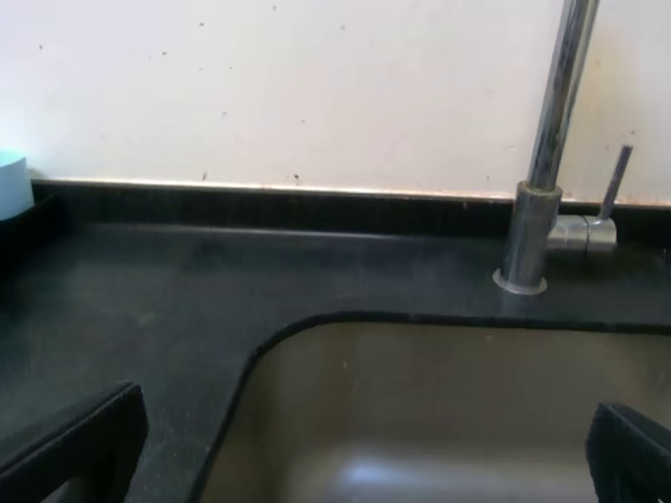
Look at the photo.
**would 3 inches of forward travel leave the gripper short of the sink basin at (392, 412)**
yep

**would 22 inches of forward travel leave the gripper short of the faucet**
nope

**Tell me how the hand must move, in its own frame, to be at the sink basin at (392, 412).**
right 0.7 inches, down 8.9 inches and forward 8.3 inches

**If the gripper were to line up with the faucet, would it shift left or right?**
right

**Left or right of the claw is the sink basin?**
right

